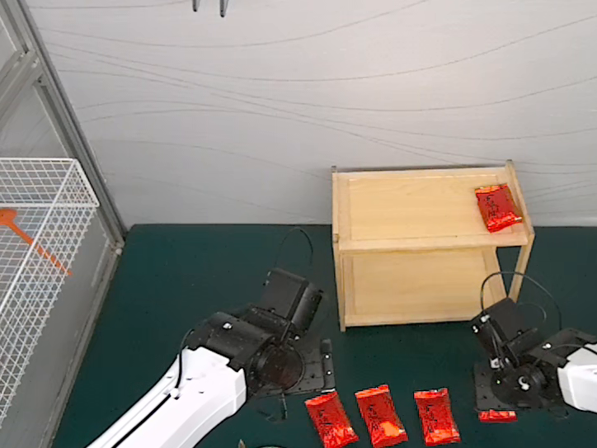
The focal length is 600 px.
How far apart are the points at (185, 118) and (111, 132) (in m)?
0.147
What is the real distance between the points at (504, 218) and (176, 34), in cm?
58.9
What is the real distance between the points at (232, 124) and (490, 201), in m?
0.481
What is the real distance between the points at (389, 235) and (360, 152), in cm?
25.5
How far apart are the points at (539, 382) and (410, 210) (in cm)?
41.4
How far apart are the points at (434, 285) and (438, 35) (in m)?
0.428
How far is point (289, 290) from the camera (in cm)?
64.4
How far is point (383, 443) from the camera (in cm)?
93.5
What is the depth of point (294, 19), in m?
0.929
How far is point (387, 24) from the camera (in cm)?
93.8
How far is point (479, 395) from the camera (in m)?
0.830
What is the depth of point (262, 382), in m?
0.586
